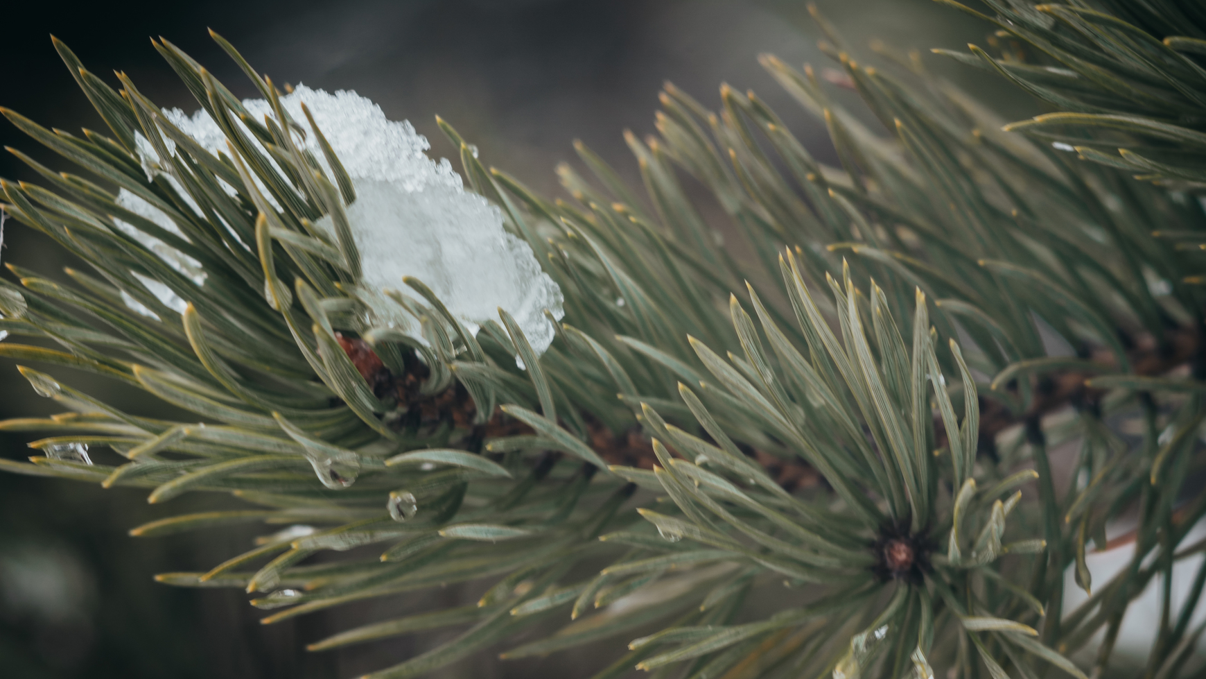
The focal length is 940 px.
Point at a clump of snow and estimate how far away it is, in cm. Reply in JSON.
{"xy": [389, 213], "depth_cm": 12.3}
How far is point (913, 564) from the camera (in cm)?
13.8
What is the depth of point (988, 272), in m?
0.163
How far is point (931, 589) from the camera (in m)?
0.137
